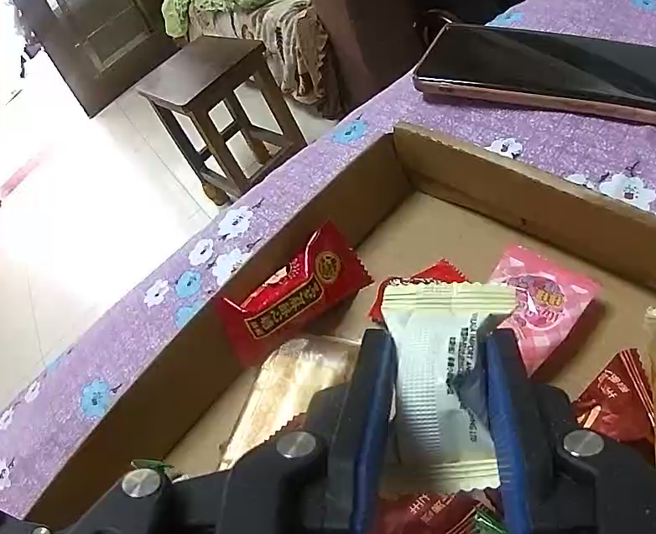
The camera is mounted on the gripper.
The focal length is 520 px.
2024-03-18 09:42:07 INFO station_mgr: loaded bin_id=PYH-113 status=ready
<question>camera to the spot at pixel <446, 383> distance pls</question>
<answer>112 mm.</answer>
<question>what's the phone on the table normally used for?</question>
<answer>Calls, messages and apps</answer>
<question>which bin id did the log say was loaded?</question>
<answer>The log says bin PYH-113 was loaded.</answer>
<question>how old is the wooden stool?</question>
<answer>Can't tell the stool's age from a photo.</answer>
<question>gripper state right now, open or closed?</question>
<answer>Closed on a packet</answer>
